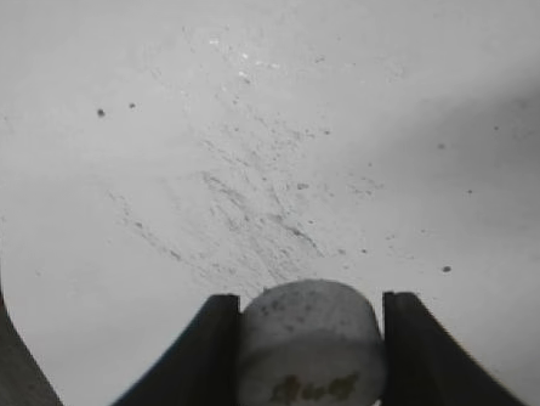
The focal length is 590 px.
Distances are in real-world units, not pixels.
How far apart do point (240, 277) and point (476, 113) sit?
0.356 ft

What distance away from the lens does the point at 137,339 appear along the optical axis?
0.260 m

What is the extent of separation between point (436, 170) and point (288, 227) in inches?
2.32

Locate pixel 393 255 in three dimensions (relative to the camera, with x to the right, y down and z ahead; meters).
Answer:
(0.046, 0.019, 0.216)

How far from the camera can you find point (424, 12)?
18.8 cm

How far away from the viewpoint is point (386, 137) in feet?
0.668

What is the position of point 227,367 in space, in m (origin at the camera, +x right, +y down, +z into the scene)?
(-0.007, 0.028, 0.101)

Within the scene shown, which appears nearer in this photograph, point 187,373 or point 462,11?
point 187,373

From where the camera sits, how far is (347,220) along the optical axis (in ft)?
0.711

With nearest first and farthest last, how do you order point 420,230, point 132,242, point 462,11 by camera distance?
point 462,11, point 420,230, point 132,242

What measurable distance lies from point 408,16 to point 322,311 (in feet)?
0.391

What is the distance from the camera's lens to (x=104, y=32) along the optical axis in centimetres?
22.0

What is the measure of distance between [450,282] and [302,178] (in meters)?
0.066

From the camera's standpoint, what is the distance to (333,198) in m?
0.216

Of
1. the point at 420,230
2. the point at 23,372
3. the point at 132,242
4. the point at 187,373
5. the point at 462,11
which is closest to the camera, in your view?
the point at 187,373

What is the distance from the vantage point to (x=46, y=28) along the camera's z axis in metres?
0.225

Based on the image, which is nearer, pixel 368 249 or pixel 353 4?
pixel 353 4

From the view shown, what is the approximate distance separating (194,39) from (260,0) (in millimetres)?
27

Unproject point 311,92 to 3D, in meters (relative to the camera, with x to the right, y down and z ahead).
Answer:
(0.014, -0.038, 0.206)

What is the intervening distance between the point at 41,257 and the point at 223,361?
0.604ft

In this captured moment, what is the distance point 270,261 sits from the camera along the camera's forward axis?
0.231m

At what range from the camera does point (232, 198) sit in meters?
0.227

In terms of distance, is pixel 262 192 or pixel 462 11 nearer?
pixel 462 11
